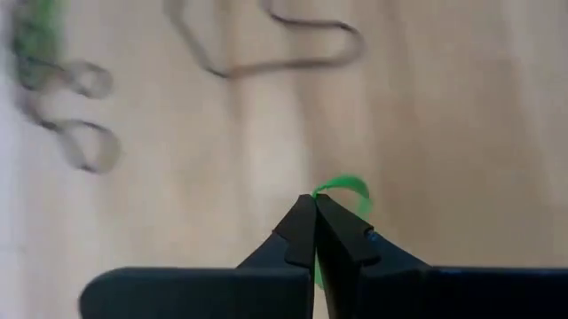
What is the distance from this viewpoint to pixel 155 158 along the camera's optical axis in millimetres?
212

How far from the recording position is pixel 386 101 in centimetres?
18.9

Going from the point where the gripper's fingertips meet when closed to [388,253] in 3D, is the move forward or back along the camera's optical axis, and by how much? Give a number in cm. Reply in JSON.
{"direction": "back", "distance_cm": 4.6}

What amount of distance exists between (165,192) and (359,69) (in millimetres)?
162

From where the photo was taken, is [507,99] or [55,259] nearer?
[507,99]

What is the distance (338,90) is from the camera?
0.195 metres

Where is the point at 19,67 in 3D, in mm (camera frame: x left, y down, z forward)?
(223, -79, 237)

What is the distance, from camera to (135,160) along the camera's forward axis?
214mm

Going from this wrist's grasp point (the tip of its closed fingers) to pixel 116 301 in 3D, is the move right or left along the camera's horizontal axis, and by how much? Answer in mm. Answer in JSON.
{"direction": "left", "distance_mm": 32}

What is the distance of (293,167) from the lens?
0.195 m

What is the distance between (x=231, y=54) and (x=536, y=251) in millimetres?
234

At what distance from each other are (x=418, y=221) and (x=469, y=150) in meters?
0.056

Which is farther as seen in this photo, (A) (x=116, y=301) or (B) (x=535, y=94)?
(B) (x=535, y=94)

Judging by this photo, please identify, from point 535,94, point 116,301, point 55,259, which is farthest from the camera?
point 55,259

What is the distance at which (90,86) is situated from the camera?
225 millimetres

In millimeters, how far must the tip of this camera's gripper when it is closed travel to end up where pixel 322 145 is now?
90

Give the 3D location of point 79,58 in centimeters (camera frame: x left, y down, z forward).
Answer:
(16.7, -8.3, 22.9)

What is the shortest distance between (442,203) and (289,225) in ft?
0.460

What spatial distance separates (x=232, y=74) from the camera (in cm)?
20.7

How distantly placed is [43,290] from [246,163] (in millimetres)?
186

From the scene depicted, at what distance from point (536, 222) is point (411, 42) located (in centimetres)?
13.5

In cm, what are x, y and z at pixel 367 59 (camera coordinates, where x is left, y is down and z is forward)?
(-5.5, -6.9, 19.3)

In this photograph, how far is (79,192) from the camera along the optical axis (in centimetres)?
21.9

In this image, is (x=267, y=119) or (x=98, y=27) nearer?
(x=267, y=119)

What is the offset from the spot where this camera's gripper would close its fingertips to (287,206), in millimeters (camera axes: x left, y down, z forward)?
(10, 11, 85)

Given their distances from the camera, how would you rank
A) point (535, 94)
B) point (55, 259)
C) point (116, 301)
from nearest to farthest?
point (116, 301) < point (535, 94) < point (55, 259)

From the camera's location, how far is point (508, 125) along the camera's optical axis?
0.580 ft
